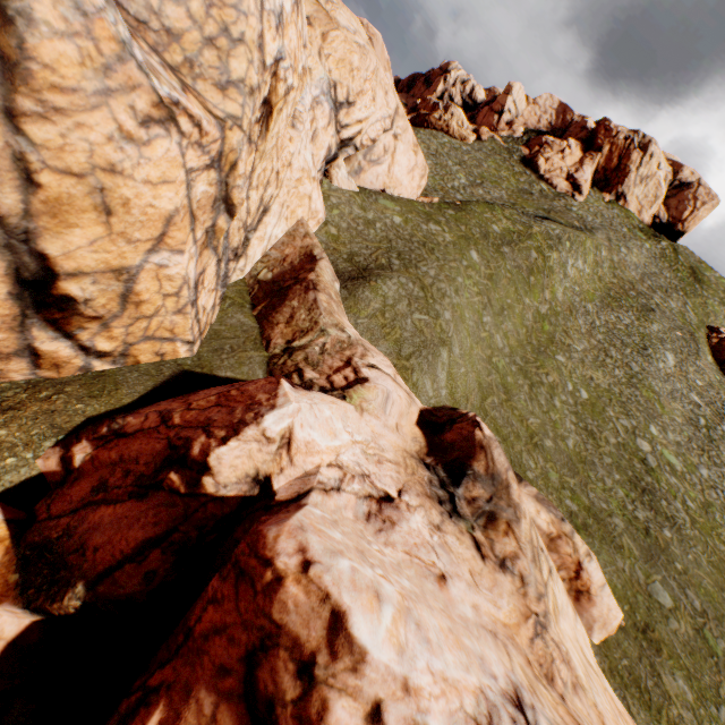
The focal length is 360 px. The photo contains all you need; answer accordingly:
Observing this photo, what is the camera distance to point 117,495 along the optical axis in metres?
9.17

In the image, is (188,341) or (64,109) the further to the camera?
(188,341)

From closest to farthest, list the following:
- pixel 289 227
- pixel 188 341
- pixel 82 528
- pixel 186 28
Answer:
pixel 82 528 → pixel 186 28 → pixel 188 341 → pixel 289 227

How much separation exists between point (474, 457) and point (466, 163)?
177ft

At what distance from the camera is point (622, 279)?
1921 inches

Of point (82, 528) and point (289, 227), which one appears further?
point (289, 227)

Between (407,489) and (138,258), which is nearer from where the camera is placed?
(138,258)

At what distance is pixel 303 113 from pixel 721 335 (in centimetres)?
6170

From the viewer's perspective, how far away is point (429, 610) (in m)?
7.80

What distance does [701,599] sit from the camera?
19656 mm

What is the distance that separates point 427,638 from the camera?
6.73 metres

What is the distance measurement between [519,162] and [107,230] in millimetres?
69836

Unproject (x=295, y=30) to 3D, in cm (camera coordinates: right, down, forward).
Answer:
(-241, -1189, 1296)

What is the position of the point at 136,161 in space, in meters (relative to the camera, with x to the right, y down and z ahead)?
(-5.71, -5.08, 9.16)

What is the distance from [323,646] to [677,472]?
111 feet

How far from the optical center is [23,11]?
251 inches

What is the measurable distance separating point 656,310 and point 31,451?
199 ft

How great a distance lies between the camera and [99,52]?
7.38 metres

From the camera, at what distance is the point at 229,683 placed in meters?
6.00

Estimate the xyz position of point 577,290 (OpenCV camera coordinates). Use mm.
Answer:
(23003, -7708, 38844)

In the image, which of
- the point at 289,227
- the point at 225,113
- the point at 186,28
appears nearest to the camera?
the point at 186,28

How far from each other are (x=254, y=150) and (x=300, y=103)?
31.1 ft

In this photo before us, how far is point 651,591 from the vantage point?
18.7 meters
